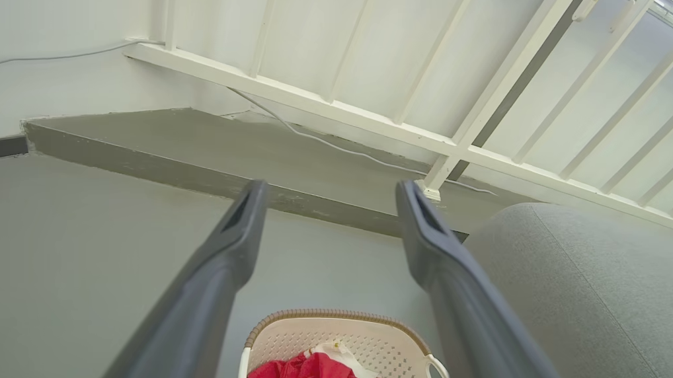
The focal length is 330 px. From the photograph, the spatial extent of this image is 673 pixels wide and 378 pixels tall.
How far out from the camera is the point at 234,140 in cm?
86.2

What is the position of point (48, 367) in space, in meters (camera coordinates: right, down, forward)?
(-0.398, 0.248, 0.416)

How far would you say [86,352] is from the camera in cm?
44.9

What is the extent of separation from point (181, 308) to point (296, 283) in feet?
2.107

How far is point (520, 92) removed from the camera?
3.400 feet

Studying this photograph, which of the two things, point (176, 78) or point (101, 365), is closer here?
point (101, 365)

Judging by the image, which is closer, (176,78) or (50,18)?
(50,18)

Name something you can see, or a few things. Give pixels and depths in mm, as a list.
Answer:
- basket [359, 342]: 551 mm

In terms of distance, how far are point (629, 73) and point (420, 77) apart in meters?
0.623

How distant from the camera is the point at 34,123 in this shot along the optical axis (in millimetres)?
624

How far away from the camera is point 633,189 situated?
111.0 cm

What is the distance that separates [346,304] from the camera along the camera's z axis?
69.1cm

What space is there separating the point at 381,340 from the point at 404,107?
0.551 meters

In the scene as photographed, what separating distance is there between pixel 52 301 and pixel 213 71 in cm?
54.0

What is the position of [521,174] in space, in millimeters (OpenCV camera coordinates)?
(561, -46, 996)

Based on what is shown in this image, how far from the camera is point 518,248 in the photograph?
603 mm

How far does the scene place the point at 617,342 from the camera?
436 millimetres

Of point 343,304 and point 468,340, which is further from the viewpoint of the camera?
point 343,304
